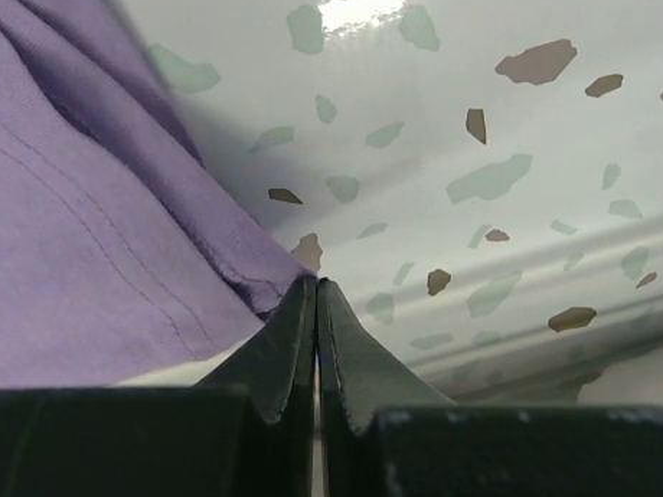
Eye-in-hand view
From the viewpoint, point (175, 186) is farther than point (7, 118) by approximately 2.1 cm.
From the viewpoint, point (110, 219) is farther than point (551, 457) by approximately 12.1 cm.
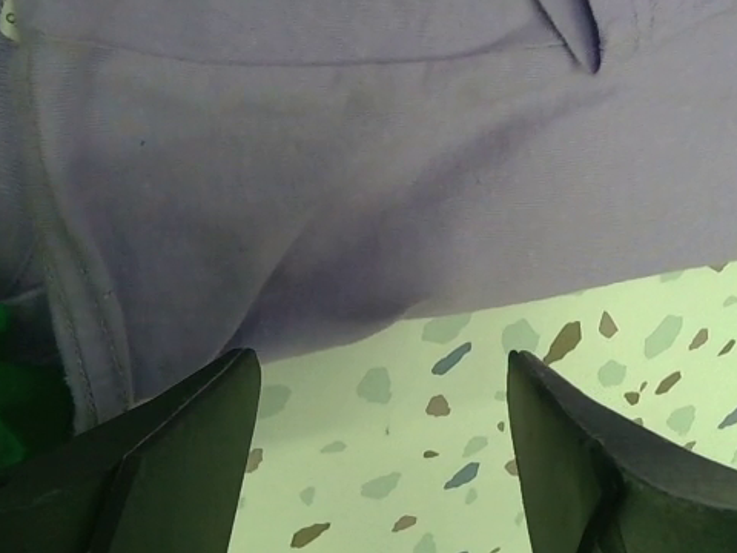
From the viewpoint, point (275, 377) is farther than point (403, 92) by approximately 2.6 cm.
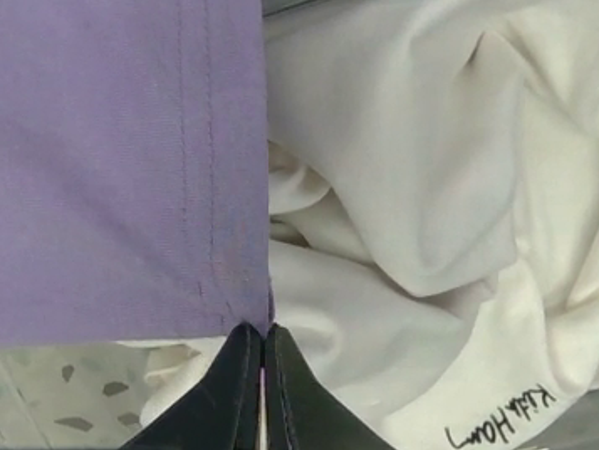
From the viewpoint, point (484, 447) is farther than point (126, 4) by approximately 9.4 cm.
